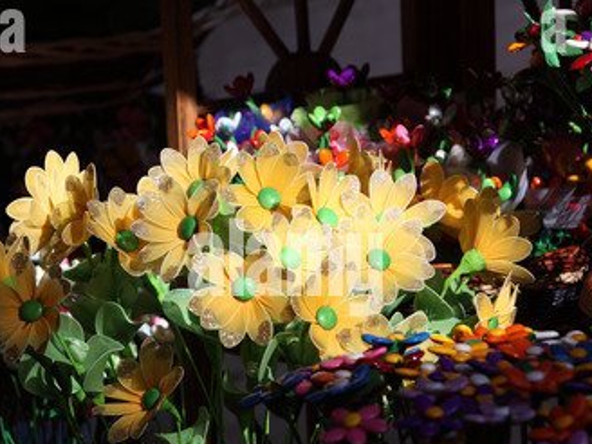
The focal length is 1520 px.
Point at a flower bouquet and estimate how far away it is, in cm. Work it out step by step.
Location: (230, 307)
Endpoints: (8, 361), (522, 231)
Apparent size = √((522 − 8)² + (361 − 231)²) = 530 px
Actual size ≈ 44.4 cm
Distance from the camera = focal length × actual size ÷ apparent size = 1520 × 44.4 ÷ 530 = 127.3 cm
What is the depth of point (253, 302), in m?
1.22
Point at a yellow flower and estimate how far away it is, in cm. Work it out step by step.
Location: (55, 206)
Endpoints: (42, 259), (71, 154)
Apparent size = √((71 − 42)² + (259 − 154)²) = 109 px
Actual size ≈ 9.3 cm
Distance from the camera = focal length × actual size ÷ apparent size = 1520 × 9.3 ÷ 109 = 129.7 cm
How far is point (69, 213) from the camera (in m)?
1.29
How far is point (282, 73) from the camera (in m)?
1.89
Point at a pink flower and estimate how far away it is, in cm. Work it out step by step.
Location: (354, 425)
Endpoints: (320, 435), (383, 419)
Apparent size = √((383 − 320)² + (435 − 419)²) = 65 px
Actual size ≈ 4.8 cm
Distance from the camera = focal length × actual size ÷ apparent size = 1520 × 4.8 ÷ 65 = 112.2 cm
